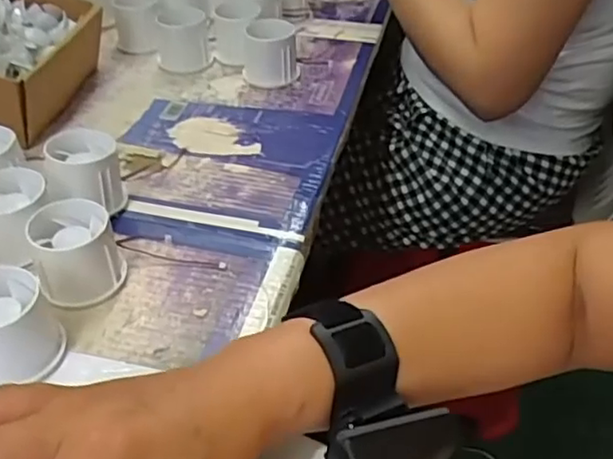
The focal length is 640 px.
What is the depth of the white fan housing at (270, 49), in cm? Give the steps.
Edges: (270, 18), (270, 88)
Actual size: about 7.1 cm
Apparent size = 88 - 18 = 70 px
Distance from the camera = focal length * actual size / apparent size = 640 * 7.1 / 70 = 64.9 cm
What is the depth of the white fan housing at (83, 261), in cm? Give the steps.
Edges: (55, 201), (93, 305)
Actual size: about 7.3 cm
Apparent size = sqrt((93 - 55)^2 + (305 - 201)^2) = 111 px
Distance from the camera = focal length * actual size / apparent size = 640 * 7.3 / 111 = 42.1 cm
